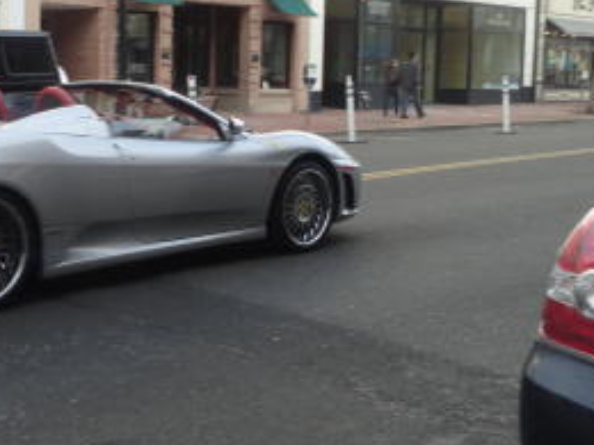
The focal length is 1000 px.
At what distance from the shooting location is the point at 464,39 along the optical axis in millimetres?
33635

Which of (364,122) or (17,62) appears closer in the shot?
(17,62)

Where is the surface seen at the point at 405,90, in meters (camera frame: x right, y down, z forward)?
(2.75, -3.42, 26.10)

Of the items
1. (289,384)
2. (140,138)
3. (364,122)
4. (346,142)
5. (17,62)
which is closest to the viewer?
(289,384)

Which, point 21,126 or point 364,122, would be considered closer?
point 21,126

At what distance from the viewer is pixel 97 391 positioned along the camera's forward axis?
172 inches

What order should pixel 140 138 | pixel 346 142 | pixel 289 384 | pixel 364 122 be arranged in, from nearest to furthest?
pixel 289 384
pixel 140 138
pixel 346 142
pixel 364 122

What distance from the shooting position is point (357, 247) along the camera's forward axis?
779 cm

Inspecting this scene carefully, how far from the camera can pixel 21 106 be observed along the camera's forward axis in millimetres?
6460

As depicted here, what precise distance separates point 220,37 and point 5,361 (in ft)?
73.2

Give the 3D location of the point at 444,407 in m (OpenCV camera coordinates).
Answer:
(0.61, 0.78, 4.40)

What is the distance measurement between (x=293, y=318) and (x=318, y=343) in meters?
0.48

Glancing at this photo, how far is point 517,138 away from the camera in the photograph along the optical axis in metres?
20.5

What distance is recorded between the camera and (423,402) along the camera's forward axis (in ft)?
14.6

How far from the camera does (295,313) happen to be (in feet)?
18.9

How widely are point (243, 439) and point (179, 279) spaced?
2661 mm

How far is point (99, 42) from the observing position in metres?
22.5

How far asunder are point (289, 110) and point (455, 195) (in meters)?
16.8

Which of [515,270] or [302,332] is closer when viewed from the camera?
[302,332]

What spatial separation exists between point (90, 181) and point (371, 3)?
24.7 meters

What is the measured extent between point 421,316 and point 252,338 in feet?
3.67

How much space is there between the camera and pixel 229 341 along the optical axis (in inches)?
204

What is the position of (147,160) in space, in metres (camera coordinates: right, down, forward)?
(-0.96, -0.39, 6.35)
